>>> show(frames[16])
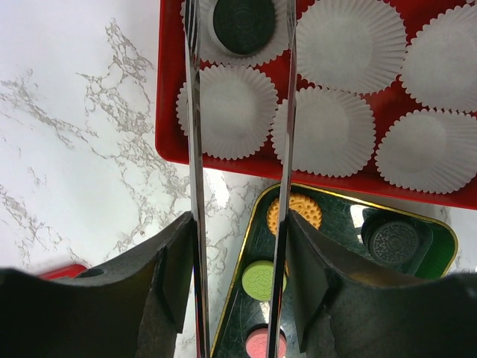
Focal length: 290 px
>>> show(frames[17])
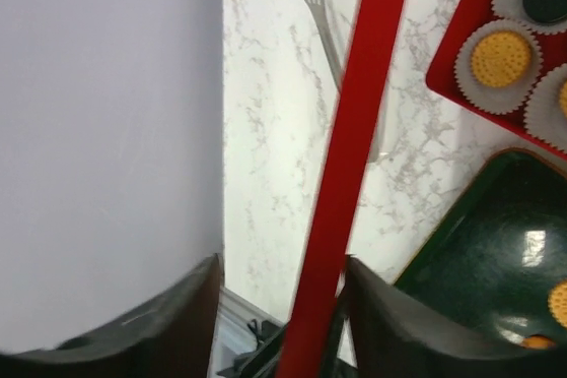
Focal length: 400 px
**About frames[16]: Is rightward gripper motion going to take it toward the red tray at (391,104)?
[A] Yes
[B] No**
[A]

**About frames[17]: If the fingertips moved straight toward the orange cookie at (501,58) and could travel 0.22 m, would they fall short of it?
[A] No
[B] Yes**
[B]

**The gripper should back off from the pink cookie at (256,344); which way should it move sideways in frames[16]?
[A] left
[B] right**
[A]

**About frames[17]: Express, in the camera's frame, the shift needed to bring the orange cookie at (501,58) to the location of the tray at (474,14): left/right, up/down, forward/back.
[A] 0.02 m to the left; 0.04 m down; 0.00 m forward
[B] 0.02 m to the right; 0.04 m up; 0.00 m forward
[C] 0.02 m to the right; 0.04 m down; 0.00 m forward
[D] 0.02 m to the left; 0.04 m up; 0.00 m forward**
[D]

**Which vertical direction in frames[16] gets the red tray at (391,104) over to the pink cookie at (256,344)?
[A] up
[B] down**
[B]

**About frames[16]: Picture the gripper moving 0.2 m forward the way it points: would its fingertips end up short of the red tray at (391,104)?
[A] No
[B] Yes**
[A]

